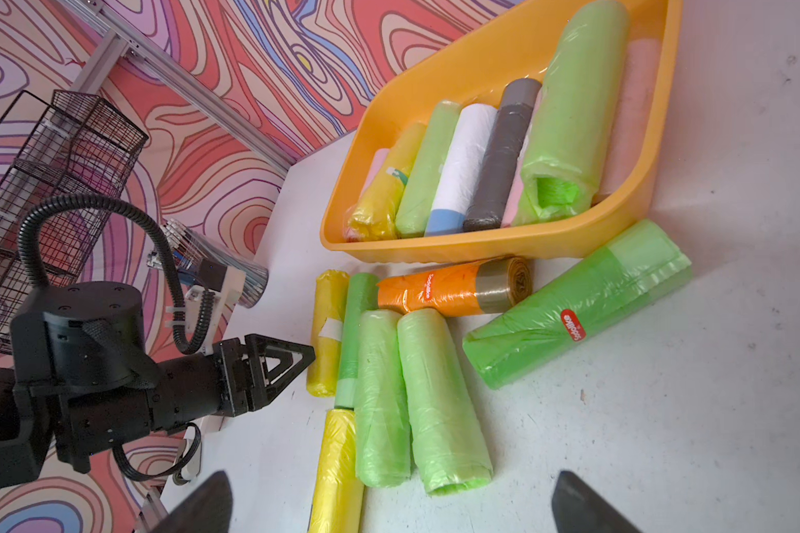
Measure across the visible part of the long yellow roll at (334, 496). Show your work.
Physical size ≈ 4.5 cm
Endpoints: (313, 493), (362, 500)
Apparent size = √((362 − 313)² + (500 − 493)²) = 49 px
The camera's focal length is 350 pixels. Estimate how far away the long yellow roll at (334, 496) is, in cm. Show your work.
Depth = focal length × physical size ÷ apparent size = 350 × 4.5 ÷ 49 = 32.1 cm
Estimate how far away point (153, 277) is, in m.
0.693
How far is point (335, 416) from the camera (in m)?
0.343
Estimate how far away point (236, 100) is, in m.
0.759
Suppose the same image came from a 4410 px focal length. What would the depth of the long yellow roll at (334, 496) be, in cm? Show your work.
Depth = focal length × physical size ÷ apparent size = 4410 × 4.5 ÷ 49 = 405.0 cm
